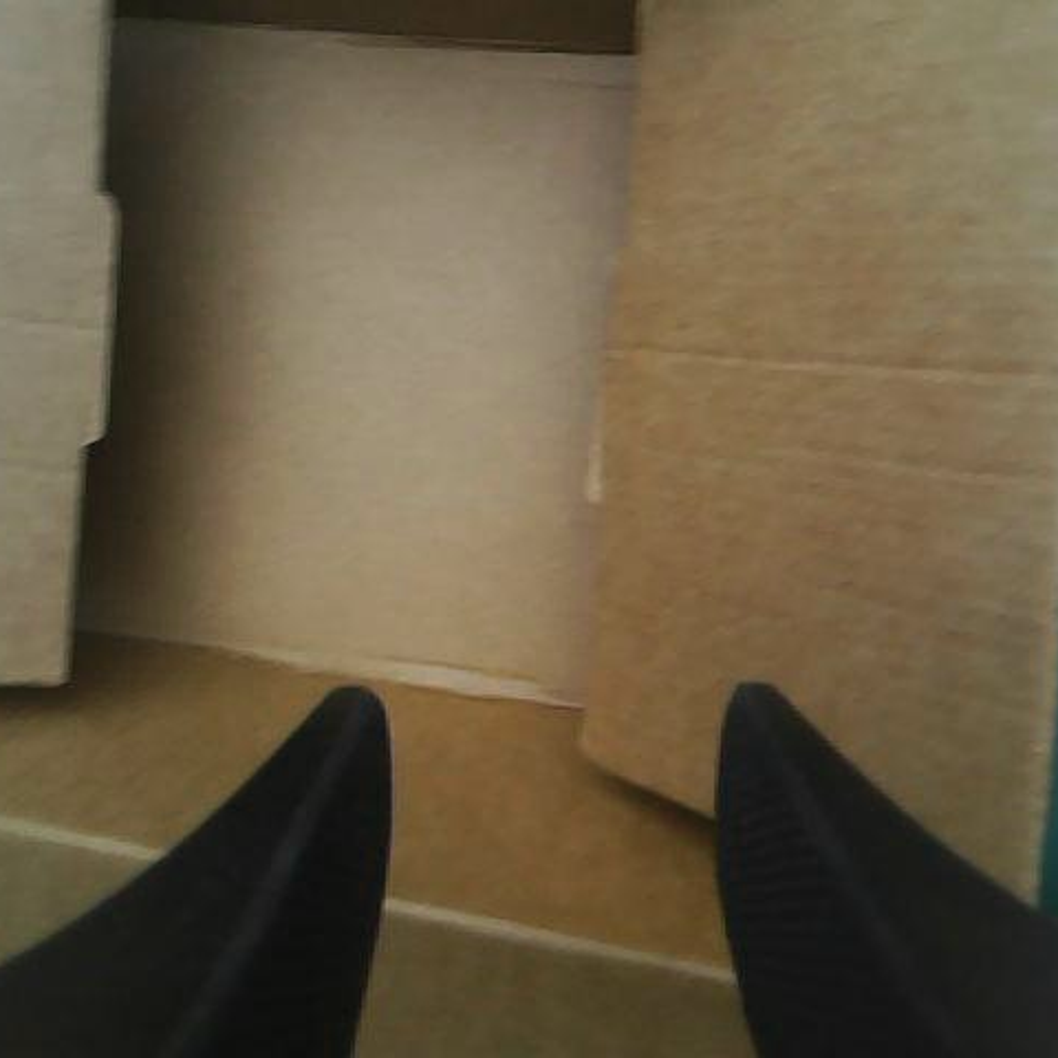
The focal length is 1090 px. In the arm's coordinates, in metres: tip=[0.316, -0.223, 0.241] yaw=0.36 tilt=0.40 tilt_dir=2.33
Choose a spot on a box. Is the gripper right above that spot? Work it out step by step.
Box: at (360, 375)
Where the gripper would land: (642, 604)
Error right in the image ≈ -0.081 m
Error up in the image ≈ 0.063 m
Image right, in the arm's axes = (cos(yaw), sin(yaw)) = (cos(0.36), sin(0.36)) = (0.936, 0.352)
Image up, in the arm's axes = (-sin(yaw), cos(yaw)) = (-0.352, 0.936)
Move = error right × image right + error up × image up = -0.081 × (0.936, 0.352) + 0.063 × (-0.352, 0.936) = (-0.098, 0.030) m
Target = tip + move = (0.316, -0.223) + (-0.098, 0.030) = (0.218, -0.193) m
Length of the move = √((-0.098)² + 0.030²) = 0.102 m
Lined up (within 0.02 m)? 0.102 ≥ 0.02, so no
